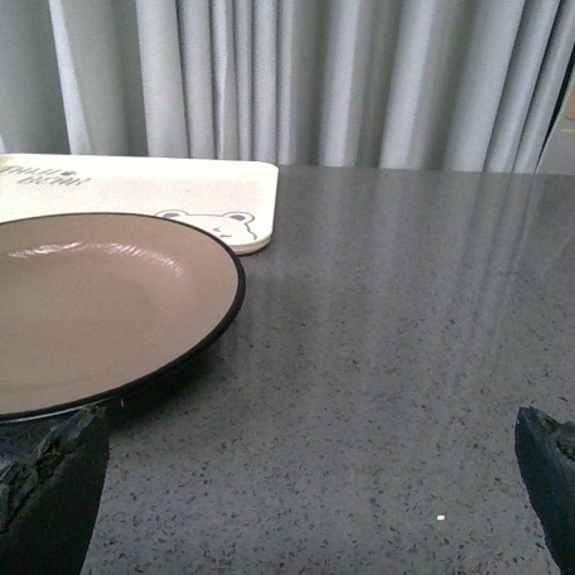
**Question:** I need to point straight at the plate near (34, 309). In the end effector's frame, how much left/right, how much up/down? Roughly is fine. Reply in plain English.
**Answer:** Aligning the claw with the plate near (34, 309) in the gripper's own frame takes 6 inches to the left and 4 inches down.

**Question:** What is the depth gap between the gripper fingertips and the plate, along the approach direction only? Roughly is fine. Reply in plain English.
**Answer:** Moving straight along its axis, the tool tip reaches the level of the plate after 8 inches.

